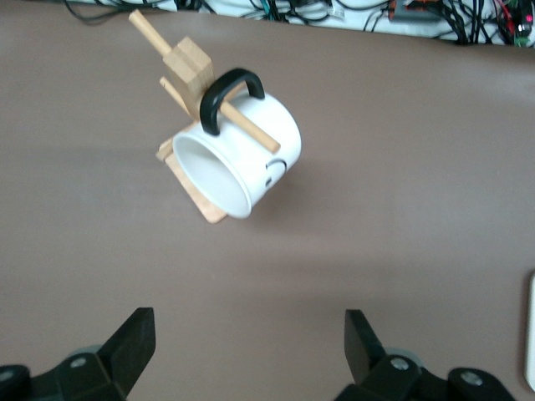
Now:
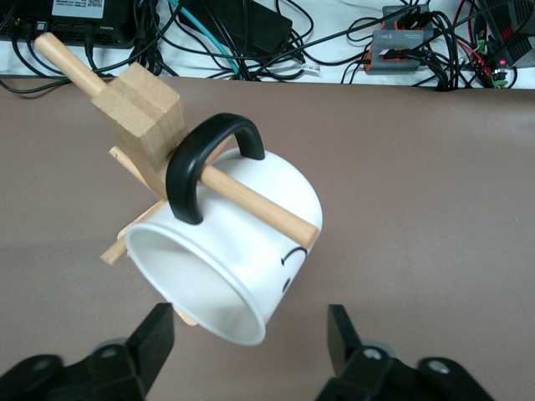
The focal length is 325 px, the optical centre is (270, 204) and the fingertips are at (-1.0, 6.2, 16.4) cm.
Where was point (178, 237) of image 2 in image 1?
[205, 143]
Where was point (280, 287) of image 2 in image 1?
[264, 182]
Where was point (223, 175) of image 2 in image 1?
[233, 108]
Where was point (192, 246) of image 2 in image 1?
[212, 149]
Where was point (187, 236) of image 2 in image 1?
[210, 143]
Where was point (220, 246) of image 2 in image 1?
[228, 150]
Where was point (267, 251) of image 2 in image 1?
[255, 156]
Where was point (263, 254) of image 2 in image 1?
[252, 158]
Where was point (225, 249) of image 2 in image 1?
[231, 152]
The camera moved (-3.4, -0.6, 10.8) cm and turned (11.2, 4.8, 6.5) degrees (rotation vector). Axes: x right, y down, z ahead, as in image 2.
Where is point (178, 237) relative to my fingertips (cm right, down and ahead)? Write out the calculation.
Same point in image 1: (205, 143)
Lens distortion: small
With the camera's turn undone = (205, 143) rotated by (-11.2, -4.8, -6.5) degrees = (174, 216)
Shift in y = 216 − 237 = -21 px
Pixels from centre = 216 − 204 = 12 px
Depth = (focal length × move down − pixels from centre × move ahead) ÷ shift = (325 × (-0.6) − 12 × 10.8) ÷ (-21) = (-195 − 129.6) ÷ (-21) = -324.6 ÷ (-21) = 15.5 cm
Right of the camera = (x − centre x) × depth ÷ focal length = (178 − 270) × 15.5 ÷ 325 = -4.4 cm
Down from the camera = (y − centre y) × depth ÷ focal length = (237 − 204) × 15.5 ÷ 325 = 1.6 cm
From the fingertips = (right, down, depth) − fingertips = (-4.4, 1.6, 15.5) − (-1.0, 6.2, 16.4) = (-3.4, -4.6, -0.9) cm
Would closing now pinch that exact spot? no
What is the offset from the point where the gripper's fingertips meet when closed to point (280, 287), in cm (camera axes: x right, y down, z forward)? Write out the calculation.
Same point in image 1: (264, 182)
Lens distortion: small
With the camera's turn undone = (264, 182) rotated by (-11.2, -4.8, -6.5) degrees = (238, 248)
Shift in x = 238 − 280 = -42 px
Pixels from centre = 238 − 270 = -32 px
Depth = (focal length × move right − pixels from centre × move ahead) ÷ shift = (325 × (-3.4) − (-32) × 10.8) ÷ (-42) = (-1105 − (-345.6)) ÷ (-42) = -759.4 ÷ (-42) = 18.1 cm
Right of the camera = (x − centre x) × depth ÷ focal length = (280 − 270) × 18.1 ÷ 325 = 0.6 cm
Down from the camera = (y − centre y) × depth ÷ focal length = (287 − 204) × 18.1 ÷ 325 = 4.6 cm
From the fingertips = (right, down, depth) − fingertips = (0.6, 4.6, 18.1) − (-1.0, 6.2, 16.4) = (1.6, -1.6, 1.7) cm
Would closing now pinch that exact spot? no
